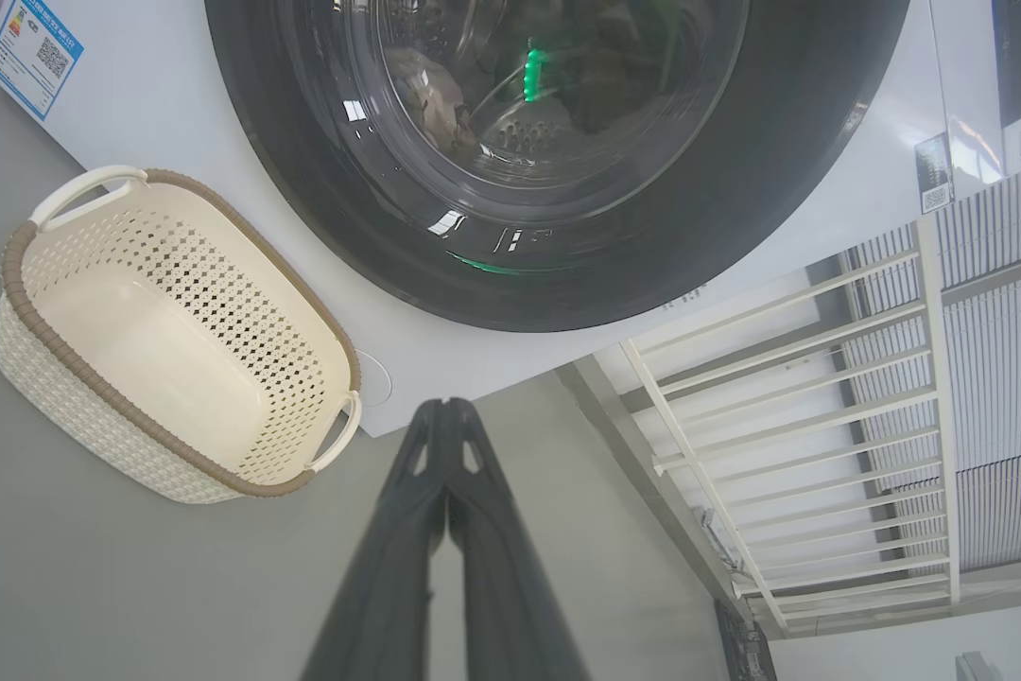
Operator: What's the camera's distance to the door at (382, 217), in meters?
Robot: around 0.390 meters
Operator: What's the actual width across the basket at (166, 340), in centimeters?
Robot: around 28.0 centimeters
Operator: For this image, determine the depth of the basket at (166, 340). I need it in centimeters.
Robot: around 48.6 centimeters
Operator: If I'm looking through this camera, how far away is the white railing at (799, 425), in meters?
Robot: around 1.539 meters
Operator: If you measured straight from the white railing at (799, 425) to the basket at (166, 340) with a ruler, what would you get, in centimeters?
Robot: around 184.0 centimeters
